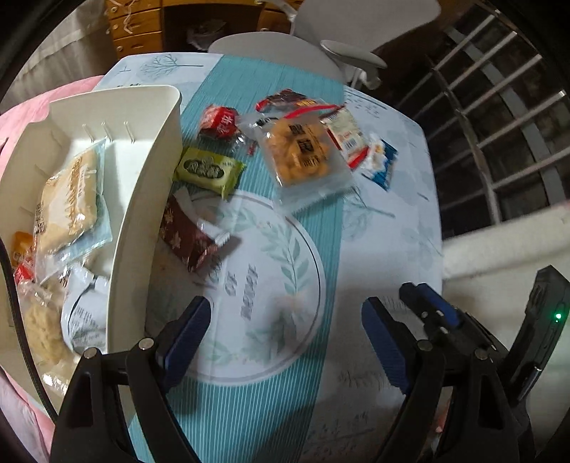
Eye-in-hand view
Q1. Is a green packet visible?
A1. yes

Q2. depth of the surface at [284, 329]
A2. around 20.9cm

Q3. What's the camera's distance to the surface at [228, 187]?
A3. around 21.3cm

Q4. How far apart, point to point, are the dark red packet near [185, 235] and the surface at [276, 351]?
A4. around 14.3cm

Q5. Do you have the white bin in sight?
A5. yes

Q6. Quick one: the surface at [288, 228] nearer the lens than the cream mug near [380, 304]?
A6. I can't tell, because I don't see any cream mug.

